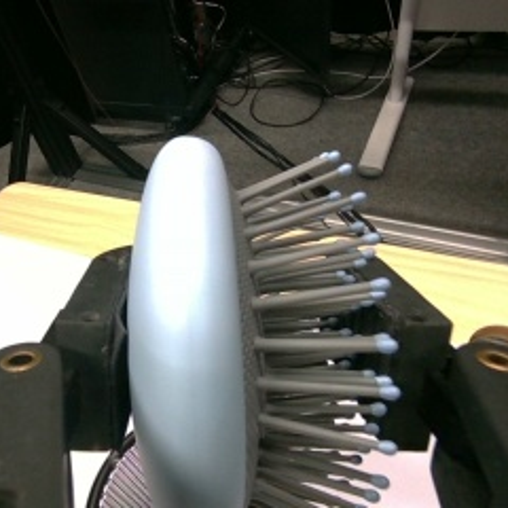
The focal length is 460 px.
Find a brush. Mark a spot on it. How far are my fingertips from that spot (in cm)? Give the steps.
Where the fingertips would meet: pixel (230, 280), depth ≈ 11.2 cm
Brush: pixel (261, 449), depth ≈ 8.6 cm
Ahead = object depth - fingertip depth = 8.6 - 11.2 = -2.6 cm
Right of the fingertips ≈ 0.4 cm
Down from the fingertips ≈ 3.1 cm
Straight-line distance = √(ahead² + right² + down²) = √((-2.6)² + 0.4² + 3.1²) = 4.1 cm
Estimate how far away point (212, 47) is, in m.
1.766
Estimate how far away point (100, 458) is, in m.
0.315
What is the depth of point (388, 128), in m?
1.413
